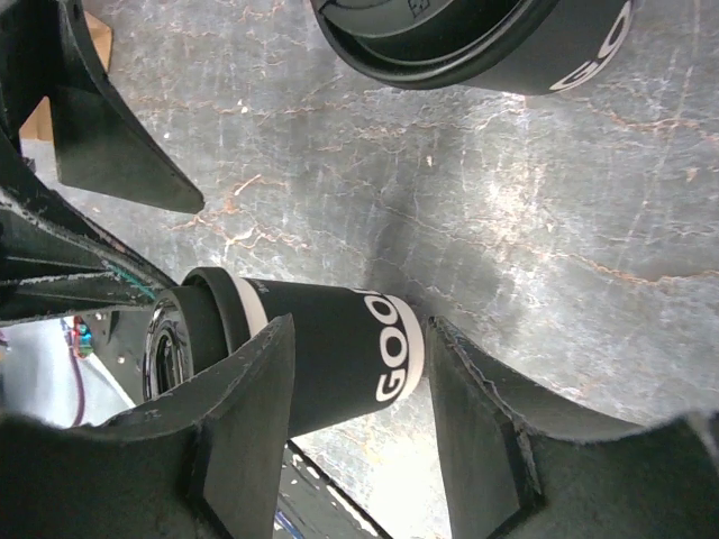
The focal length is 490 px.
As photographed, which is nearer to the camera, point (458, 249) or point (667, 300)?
point (667, 300)

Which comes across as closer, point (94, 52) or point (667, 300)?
point (667, 300)

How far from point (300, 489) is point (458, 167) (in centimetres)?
25.9

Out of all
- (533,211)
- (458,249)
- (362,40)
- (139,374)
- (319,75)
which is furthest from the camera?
(139,374)

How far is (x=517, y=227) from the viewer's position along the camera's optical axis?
23.2cm

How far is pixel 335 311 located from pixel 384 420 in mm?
107

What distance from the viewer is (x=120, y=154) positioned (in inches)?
8.69

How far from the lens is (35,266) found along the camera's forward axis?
7.78 inches

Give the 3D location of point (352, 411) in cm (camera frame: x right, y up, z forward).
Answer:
(-0.3, -6.7, 22.8)

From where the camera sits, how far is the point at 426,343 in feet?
0.878

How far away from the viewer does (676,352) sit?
195 mm

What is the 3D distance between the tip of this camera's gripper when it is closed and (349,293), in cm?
10.1

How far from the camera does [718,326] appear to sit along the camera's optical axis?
0.607ft

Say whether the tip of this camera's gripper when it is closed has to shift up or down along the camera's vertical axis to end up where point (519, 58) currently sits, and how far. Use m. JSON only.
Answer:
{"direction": "up", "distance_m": 0.078}

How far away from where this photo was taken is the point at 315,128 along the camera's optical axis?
1.014 feet

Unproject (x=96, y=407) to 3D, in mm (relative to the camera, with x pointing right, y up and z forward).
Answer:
(-317, -166, 584)

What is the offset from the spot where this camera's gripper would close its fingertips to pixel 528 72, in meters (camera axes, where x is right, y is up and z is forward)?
(0.055, 0.082, 0.008)

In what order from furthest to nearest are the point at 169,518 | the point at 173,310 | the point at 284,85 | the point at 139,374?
the point at 139,374
the point at 284,85
the point at 173,310
the point at 169,518

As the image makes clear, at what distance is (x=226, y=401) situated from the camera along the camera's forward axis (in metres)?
0.083

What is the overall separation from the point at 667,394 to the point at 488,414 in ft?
0.545

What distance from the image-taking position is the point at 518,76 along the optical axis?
15.9 cm

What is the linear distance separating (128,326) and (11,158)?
37.0 cm

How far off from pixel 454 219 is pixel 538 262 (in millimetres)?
49

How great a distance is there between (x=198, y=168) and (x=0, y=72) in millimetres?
210

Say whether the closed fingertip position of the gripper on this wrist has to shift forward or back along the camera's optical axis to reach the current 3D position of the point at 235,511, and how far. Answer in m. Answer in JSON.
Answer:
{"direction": "back", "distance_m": 0.069}

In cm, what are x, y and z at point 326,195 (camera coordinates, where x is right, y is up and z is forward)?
(-2.1, 4.7, 31.0)

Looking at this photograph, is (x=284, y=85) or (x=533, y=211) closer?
(x=533, y=211)
